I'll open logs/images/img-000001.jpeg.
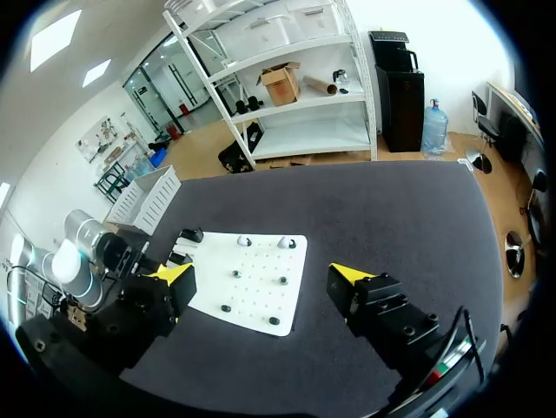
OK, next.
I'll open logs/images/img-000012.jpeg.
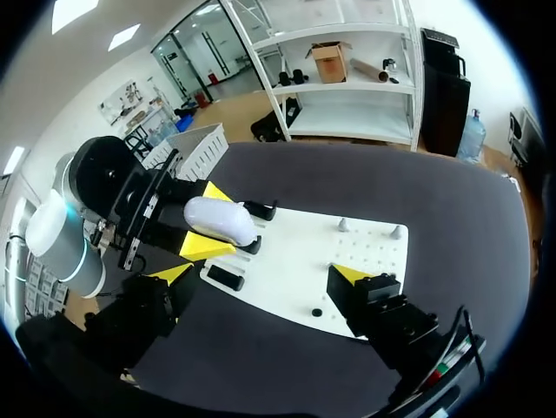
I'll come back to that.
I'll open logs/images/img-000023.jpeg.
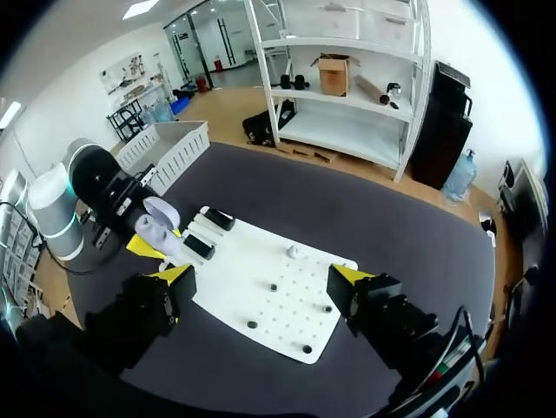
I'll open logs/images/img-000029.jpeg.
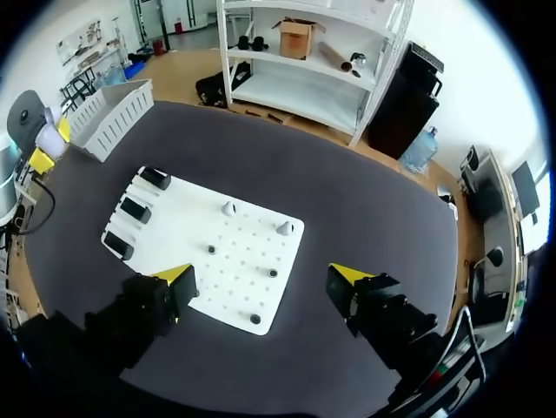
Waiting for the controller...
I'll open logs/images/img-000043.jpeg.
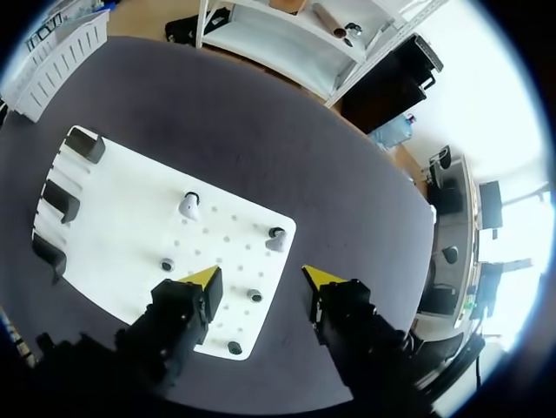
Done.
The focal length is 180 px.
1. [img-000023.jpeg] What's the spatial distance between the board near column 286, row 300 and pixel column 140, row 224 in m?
0.2
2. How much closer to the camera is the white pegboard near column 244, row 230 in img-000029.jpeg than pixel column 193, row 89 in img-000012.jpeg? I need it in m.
3.0
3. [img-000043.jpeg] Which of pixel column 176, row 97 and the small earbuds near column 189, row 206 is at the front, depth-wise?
small earbuds near column 189, row 206
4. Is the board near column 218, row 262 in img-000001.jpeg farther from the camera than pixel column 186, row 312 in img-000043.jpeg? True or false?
true
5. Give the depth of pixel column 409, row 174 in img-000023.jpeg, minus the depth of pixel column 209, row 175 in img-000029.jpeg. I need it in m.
1.0
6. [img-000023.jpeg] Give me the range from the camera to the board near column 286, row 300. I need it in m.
0.2
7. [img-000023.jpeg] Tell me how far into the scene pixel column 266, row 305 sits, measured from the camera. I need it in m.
0.2
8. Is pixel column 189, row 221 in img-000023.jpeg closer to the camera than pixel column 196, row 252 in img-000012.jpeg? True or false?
false
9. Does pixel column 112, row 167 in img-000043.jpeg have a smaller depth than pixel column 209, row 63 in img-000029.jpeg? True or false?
true
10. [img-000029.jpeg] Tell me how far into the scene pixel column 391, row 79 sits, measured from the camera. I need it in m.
1.0
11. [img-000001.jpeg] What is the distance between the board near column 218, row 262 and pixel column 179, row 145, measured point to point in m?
3.8
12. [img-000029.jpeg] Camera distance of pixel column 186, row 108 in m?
0.4
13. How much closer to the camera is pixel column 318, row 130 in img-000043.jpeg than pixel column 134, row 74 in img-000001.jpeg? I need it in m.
2.5
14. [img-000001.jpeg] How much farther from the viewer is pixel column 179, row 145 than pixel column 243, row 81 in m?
1.9
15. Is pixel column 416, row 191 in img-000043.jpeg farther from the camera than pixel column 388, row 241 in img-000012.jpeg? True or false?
true
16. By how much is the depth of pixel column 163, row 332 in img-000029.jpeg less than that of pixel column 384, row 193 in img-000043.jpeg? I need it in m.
0.2
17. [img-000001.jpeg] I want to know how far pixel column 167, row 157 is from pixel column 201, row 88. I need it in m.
1.6
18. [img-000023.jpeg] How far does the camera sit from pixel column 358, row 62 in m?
0.9
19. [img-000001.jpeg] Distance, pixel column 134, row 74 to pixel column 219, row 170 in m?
3.8
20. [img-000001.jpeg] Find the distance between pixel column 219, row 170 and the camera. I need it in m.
2.1
